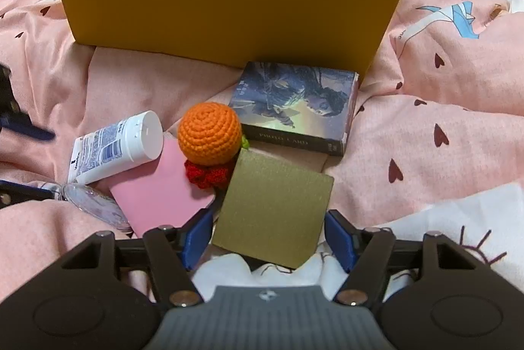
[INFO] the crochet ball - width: 41 mm
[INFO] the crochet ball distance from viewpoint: 170 mm
